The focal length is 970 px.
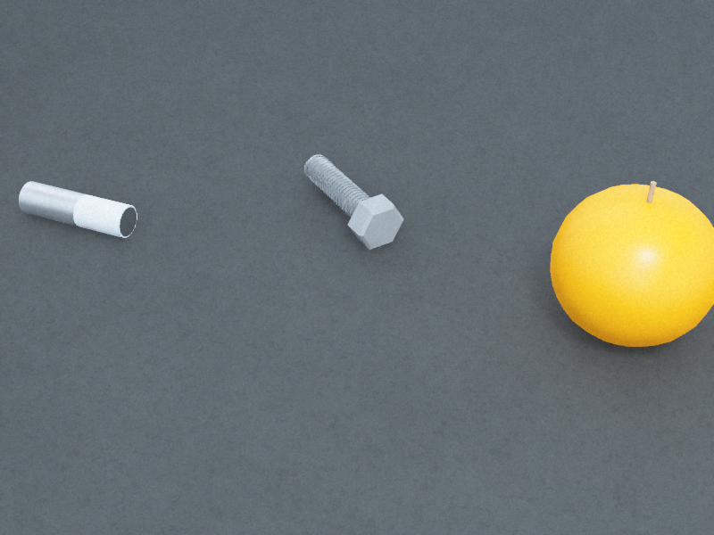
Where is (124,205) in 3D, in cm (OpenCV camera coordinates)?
(-12.6, -3.4, 52.3)

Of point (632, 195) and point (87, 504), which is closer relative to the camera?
point (87, 504)

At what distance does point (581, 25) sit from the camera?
75.4 centimetres

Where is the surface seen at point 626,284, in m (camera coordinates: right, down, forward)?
(0.117, 0.008, 0.419)

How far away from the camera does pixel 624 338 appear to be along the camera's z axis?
437 millimetres

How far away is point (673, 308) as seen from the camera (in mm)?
421

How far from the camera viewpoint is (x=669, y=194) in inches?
17.34

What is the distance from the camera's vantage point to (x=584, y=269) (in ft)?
1.41

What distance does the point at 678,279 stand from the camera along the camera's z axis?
41.7cm

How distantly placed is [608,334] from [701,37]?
1.289 feet

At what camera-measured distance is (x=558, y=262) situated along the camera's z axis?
445mm

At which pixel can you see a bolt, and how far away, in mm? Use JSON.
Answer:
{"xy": [362, 209], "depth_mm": 512}

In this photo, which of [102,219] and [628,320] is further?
[102,219]

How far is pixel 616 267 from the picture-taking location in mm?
420

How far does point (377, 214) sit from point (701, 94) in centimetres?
29.0

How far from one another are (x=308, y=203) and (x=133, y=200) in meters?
0.10

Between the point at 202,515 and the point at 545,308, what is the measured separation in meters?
0.20

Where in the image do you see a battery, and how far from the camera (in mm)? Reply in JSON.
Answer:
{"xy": [78, 209], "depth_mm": 525}

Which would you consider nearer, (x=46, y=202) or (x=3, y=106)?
(x=46, y=202)
